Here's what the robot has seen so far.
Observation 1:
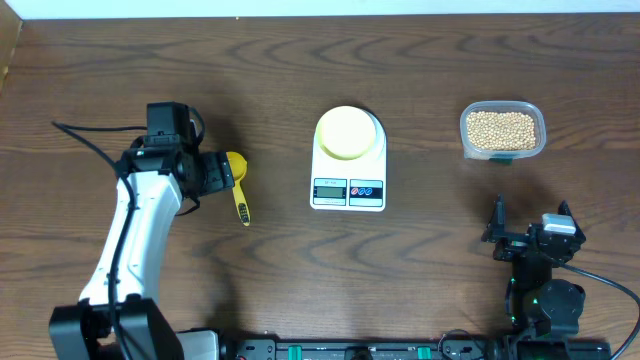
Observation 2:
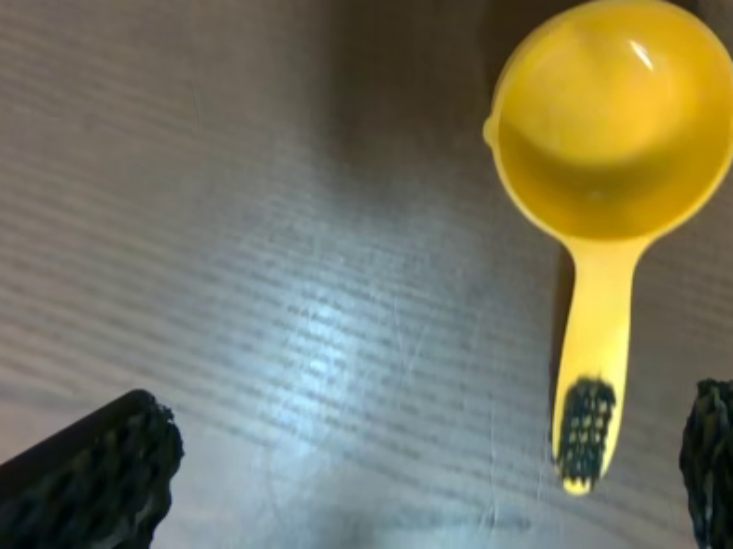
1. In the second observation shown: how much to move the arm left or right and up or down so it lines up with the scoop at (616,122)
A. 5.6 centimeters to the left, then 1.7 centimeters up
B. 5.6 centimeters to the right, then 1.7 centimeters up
B. 5.6 centimeters to the right, then 1.7 centimeters up
